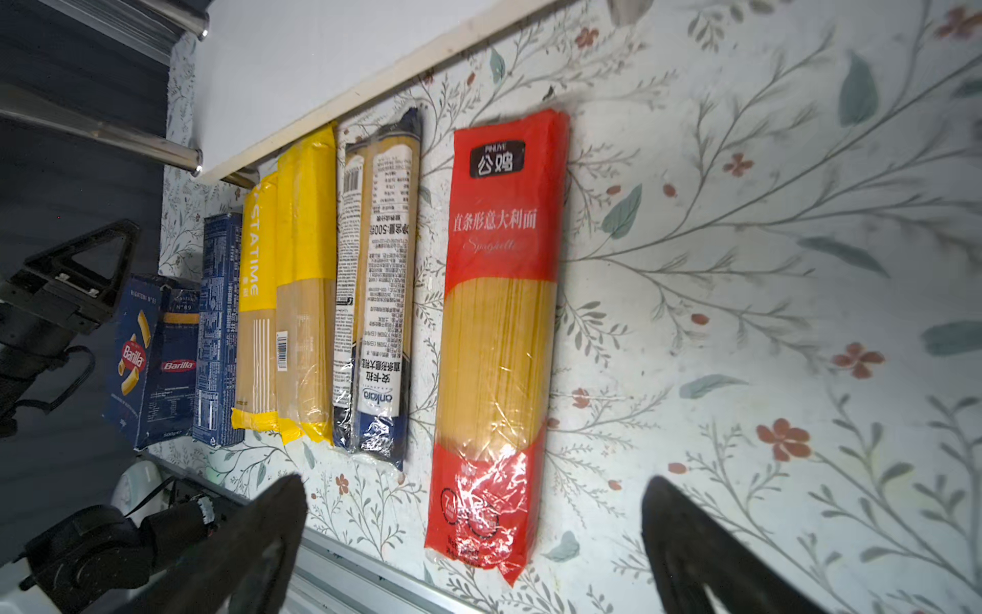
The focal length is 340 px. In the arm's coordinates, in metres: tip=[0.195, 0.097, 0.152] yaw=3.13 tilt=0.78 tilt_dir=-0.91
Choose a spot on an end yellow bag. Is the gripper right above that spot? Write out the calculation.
End yellow bag: pixel (308, 162)
Where the gripper would land: (596, 413)
Offset right in the picture ~ -0.268 m
Offset up in the picture ~ 0.210 m
Picture right, in the arm's axes = (cos(yaw), sin(yaw)) = (cos(3.13), sin(3.13)) = (-1.000, 0.012)
Picture up, in the arm's axes = (-sin(yaw), cos(yaw)) = (-0.012, -1.000)
Move = offset right * picture right + offset up * picture up = -0.268 * (-1.000, 0.012) + 0.210 * (-0.012, -1.000) = (0.265, -0.213) m
New position = tip + move = (0.195, 0.097) + (0.265, -0.213) = (0.460, -0.116) m
Length of the move = sqrt(0.265**2 + (-0.213)**2) = 0.340 m
Lined up (within 0.02 m)? 0.340 >= 0.02, so no
